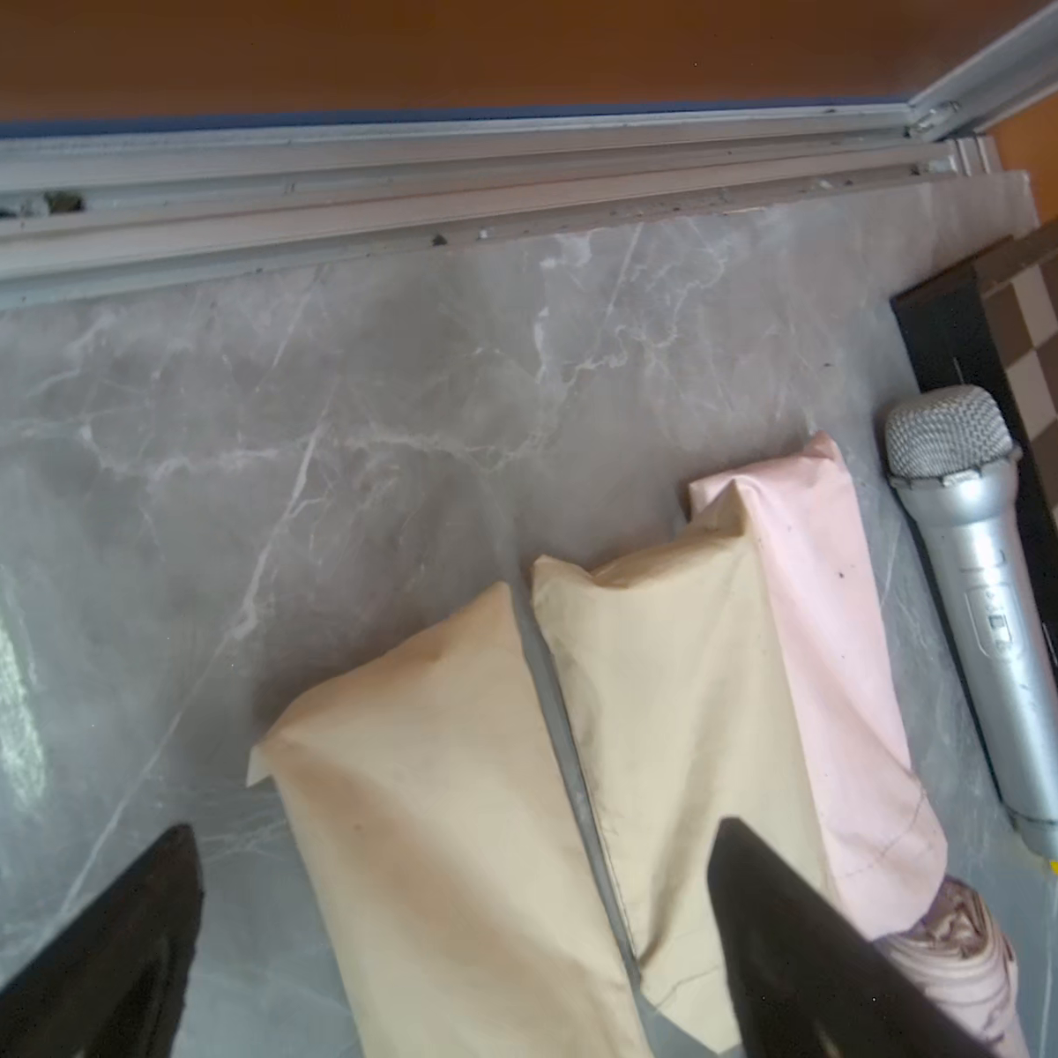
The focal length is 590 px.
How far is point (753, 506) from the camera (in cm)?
23.0
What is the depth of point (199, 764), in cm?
15.7
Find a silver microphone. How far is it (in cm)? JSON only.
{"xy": [950, 446], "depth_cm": 26.8}
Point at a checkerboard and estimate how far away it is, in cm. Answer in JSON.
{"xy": [1051, 317], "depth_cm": 32.2}
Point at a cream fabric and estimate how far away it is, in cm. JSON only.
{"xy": [663, 637], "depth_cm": 18.2}
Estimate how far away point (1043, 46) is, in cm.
39.2
